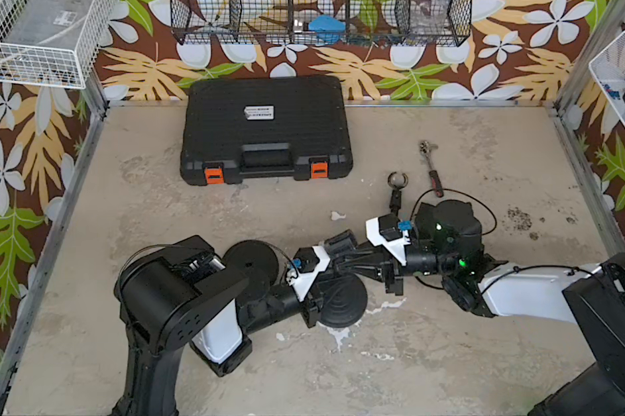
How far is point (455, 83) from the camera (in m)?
1.231
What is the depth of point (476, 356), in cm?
85.2
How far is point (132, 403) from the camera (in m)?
0.616
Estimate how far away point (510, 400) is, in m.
0.809
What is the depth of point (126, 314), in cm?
53.8
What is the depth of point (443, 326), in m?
0.882
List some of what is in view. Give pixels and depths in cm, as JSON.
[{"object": "black plastic tool case", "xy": [234, 128], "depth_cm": 108.7}, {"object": "blue object in basket", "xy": [329, 29], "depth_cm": 96.5}]
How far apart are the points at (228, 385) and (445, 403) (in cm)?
36.2
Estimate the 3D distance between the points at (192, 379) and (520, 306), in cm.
54.6
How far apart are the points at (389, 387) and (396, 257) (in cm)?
25.0
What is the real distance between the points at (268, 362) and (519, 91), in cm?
90.3
